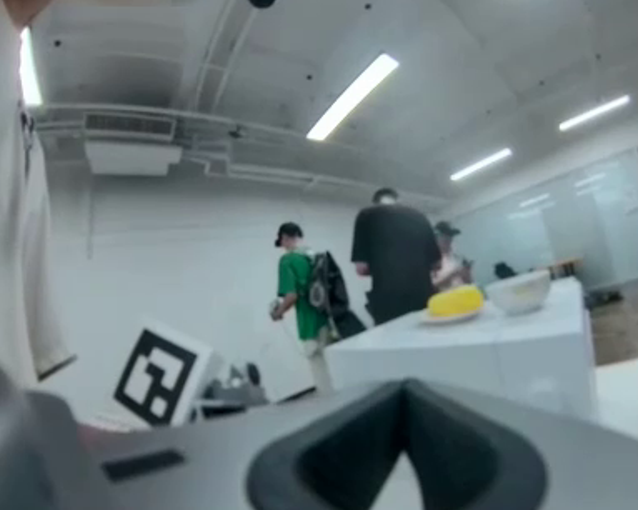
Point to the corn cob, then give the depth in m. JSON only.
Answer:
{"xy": [455, 302], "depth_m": 0.367}

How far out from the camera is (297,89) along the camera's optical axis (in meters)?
2.923

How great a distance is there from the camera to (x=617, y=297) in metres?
2.110

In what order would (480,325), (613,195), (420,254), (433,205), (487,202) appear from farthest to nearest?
(433,205)
(487,202)
(613,195)
(420,254)
(480,325)

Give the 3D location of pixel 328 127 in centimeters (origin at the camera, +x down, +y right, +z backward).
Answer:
(-129.9, 5.0, -247.1)

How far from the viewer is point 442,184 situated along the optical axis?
546.5 cm

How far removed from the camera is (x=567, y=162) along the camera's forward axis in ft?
9.951

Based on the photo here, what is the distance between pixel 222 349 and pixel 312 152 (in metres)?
3.057

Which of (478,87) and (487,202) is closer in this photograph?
(478,87)

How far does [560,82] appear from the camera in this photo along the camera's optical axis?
2325mm

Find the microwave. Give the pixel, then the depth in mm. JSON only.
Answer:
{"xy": [488, 349], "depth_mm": 230}

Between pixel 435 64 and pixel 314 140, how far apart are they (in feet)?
6.916

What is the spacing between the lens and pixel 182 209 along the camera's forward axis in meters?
3.168

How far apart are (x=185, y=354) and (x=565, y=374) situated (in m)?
0.317

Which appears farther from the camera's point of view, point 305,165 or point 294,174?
point 305,165

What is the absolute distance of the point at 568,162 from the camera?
3.007 m

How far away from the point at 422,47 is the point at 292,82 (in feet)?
5.252

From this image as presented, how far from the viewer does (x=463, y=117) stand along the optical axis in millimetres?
3642

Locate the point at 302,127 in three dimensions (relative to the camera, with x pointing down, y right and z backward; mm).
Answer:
(-1889, -322, -3658)
